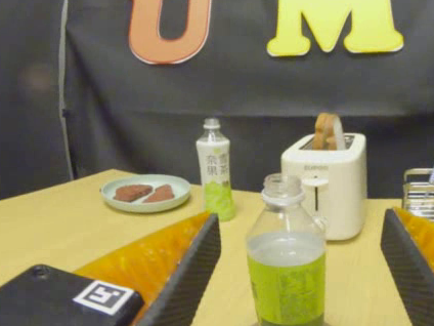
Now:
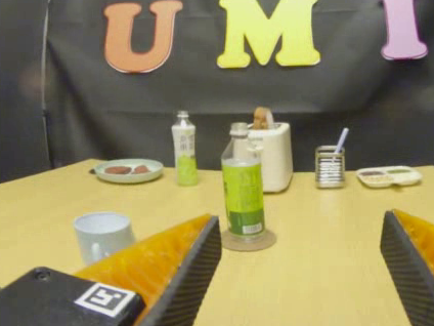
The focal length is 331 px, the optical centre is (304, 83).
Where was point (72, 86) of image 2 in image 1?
[92, 82]
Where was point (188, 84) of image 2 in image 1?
[231, 78]
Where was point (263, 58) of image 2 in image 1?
[327, 43]
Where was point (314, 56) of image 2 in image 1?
[395, 40]
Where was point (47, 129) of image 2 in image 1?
[67, 131]
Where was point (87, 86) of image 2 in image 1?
[109, 82]
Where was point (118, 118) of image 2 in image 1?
[145, 120]
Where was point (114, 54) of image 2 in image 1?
[140, 42]
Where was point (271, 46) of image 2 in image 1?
[338, 27]
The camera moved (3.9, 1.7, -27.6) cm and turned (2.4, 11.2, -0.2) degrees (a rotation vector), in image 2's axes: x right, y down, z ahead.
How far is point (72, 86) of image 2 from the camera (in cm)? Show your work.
In image 1: (92, 82)
Lens distortion: too large to triangulate
Depth by eye ≈ 105.3 cm
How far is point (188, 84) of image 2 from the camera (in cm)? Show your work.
In image 1: (231, 78)
Lens distortion: too large to triangulate
Depth by eye ≈ 105.4 cm
